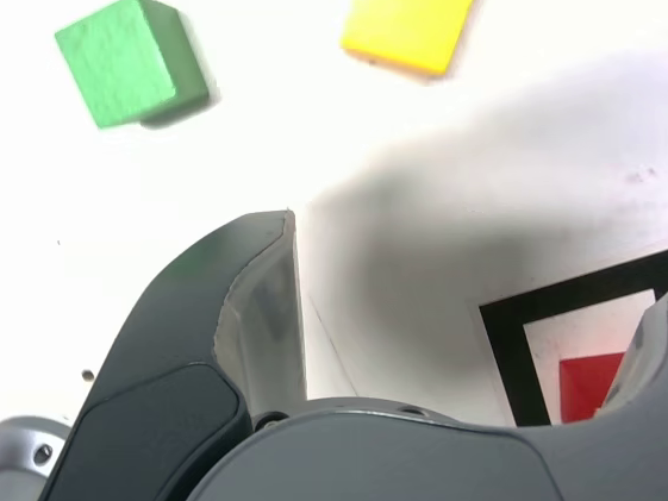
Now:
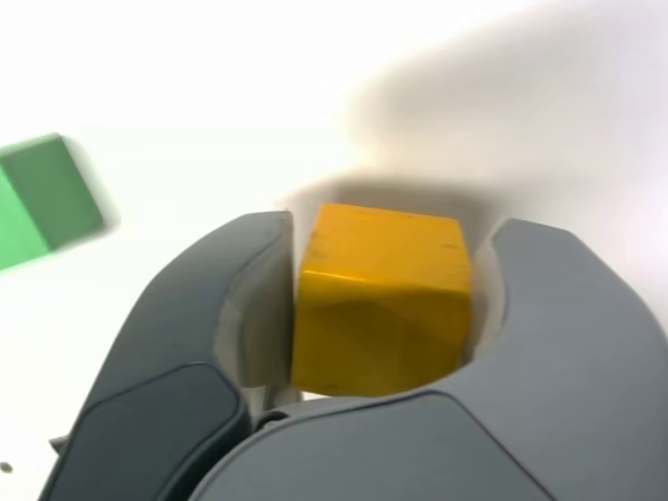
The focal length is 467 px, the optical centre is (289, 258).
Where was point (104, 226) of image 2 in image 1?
[209, 100]
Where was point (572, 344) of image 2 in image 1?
out of view
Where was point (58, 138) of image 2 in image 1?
[174, 10]
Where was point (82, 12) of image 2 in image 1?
out of view
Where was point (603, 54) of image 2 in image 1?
out of view
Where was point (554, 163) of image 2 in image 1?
[647, 9]
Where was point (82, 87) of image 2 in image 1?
out of view
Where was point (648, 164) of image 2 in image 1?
out of view
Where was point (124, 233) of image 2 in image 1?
[227, 107]
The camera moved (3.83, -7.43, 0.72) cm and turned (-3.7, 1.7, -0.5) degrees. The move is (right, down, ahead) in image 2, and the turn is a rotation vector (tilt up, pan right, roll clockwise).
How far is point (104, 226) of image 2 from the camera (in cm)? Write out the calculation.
Same point in image 1: (209, 100)
Lens distortion: small
Without the rotation = (209, 100) rotated by (3.7, -1.7, 0.5) degrees = (194, 64)
Disparity in y = 64 - 226 = -162 px
Pixels from centre = 64 - 258 = -194 px
Depth = (focal length * move down - pixels from centre * move ahead) / disparity = (467 * (-7.43) - (-194) * 0.72) / (-162) = (-3469.81 - (-139.68)) / (-162) = -3330.13 / (-162) = 20.6 cm
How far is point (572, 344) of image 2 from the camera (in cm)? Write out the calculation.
Same point in image 1: out of view, so can't triangulate
Depth ~ 6.8 cm
